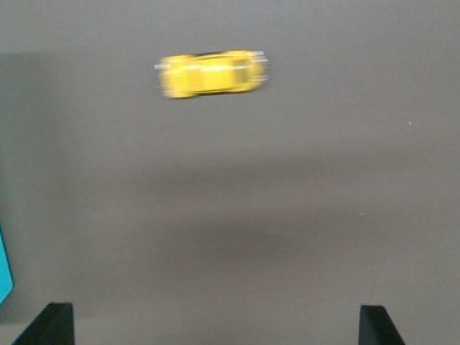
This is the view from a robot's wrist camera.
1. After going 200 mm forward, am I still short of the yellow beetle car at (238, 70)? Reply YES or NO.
YES
